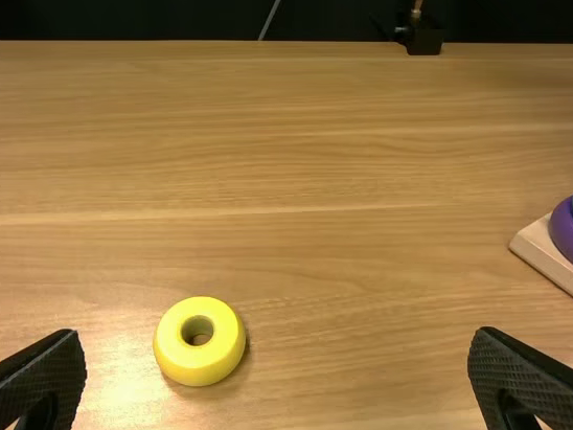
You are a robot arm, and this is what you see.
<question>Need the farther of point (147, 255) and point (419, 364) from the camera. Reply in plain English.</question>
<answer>Between point (147, 255) and point (419, 364), the more distant from the lens is point (147, 255).</answer>
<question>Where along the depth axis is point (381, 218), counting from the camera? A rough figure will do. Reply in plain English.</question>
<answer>From the look of it, point (381, 218) is 32 cm from the camera.</answer>
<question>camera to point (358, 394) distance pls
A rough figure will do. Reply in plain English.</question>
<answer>From the lens, point (358, 394) is about 21 cm away.</answer>
